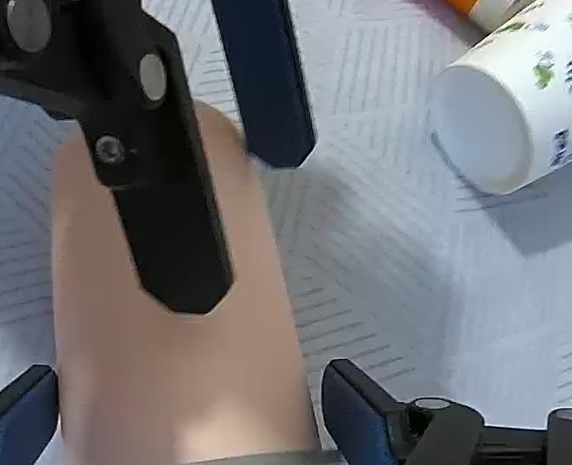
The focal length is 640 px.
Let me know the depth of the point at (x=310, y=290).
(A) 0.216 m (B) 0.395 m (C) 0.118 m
(A) 0.216 m
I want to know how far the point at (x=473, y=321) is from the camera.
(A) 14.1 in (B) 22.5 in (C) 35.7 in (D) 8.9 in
(D) 8.9 in
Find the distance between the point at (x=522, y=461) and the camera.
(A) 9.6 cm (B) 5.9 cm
(A) 9.6 cm
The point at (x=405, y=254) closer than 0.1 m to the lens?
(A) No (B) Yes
(A) No
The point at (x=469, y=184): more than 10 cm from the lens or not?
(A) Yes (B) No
(A) Yes
